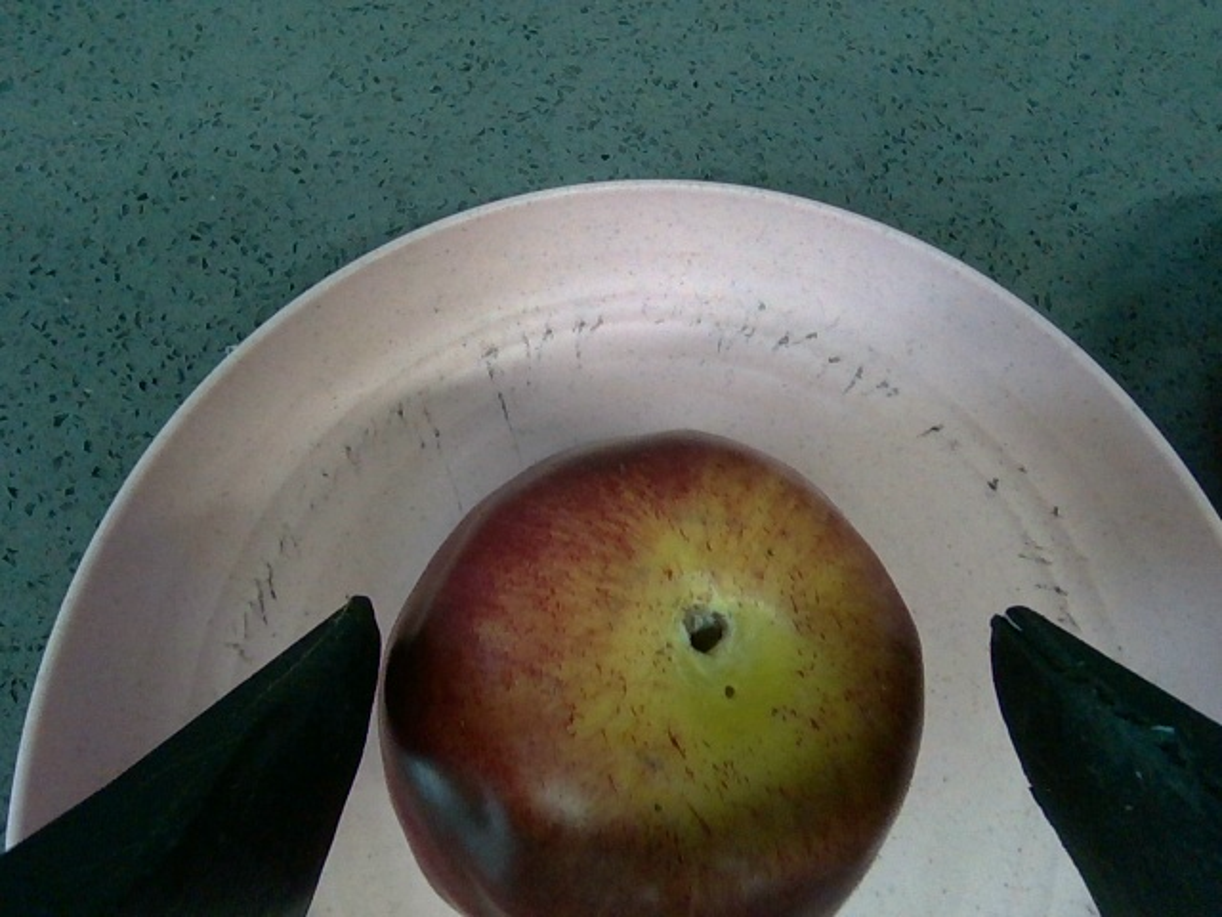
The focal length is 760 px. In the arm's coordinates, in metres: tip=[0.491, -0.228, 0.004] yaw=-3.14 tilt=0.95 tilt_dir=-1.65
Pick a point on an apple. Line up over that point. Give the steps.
Apple: pixel (650, 669)
Going straight down, the gripper lands at: (676, 630)
Error right in the image ≈ -0.006 m
Error up in the image ≈ -0.008 m
Image right, in the arm's axes = (cos(yaw), sin(yaw)) = (cos(-3.14), sin(-3.14)) = (-1.000, -0.002)
Image up, in the arm's axes = (-sin(yaw), cos(yaw)) = (0.002, -1.000)
Move = error right · image right + error up · image up = -0.006 · (-1.000, -0.002) + (-0.008) · (0.002, -1.000) = (0.006, 0.008) m
Goal = tip + move = (0.491, -0.228) + (0.006, 0.008) = (0.497, -0.220) m
Distance to move = √(0.006² + 0.008²) = 0.010 m
Lined up before moving (within 0.02 m)? 0.010 < 0.02, so yes
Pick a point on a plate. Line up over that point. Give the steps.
Plate: pixel (573, 287)
Going straight down, the gripper lands at: (676, 630)
Error right in the image ≈ -0.014 m
Error up in the image ≈ 0.085 m
Image right, in the arm's axes = (cos(yaw), sin(yaw)) = (cos(-3.14), sin(-3.14)) = (-1.000, -0.002)
Image up, in the arm's axes = (-sin(yaw), cos(yaw)) = (0.002, -1.000)
Move = error right · image right + error up · image up = -0.014 · (-1.000, -0.002) + 0.085 · (0.002, -1.000) = (0.014, -0.085) m
Goal = tip + move = (0.491, -0.228) + (0.014, -0.085) = (0.505, -0.313) m
Distance to move = √(0.014² + (-0.085)²) = 0.086 m
Lined up before moving (within 0.02 m)? 0.086 ≥ 0.02, so no
